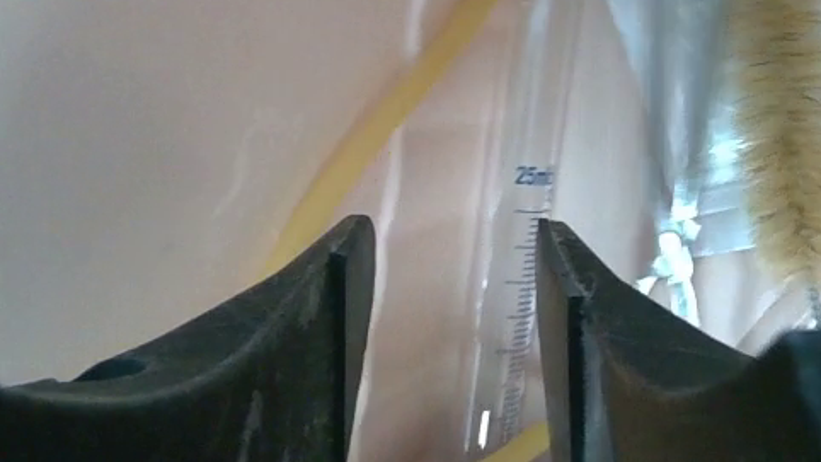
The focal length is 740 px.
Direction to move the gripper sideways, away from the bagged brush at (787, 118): left.
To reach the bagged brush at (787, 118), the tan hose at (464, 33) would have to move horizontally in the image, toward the right.
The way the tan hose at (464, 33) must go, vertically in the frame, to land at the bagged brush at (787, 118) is down.
